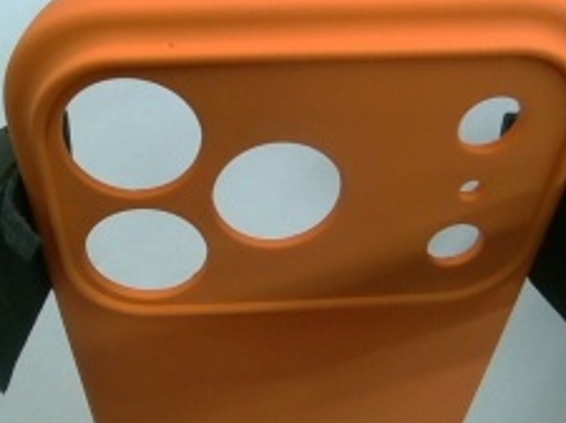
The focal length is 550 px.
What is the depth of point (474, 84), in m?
0.069
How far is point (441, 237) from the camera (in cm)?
26.9
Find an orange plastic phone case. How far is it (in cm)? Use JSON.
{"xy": [325, 336], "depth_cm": 9.1}
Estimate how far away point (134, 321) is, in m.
0.087
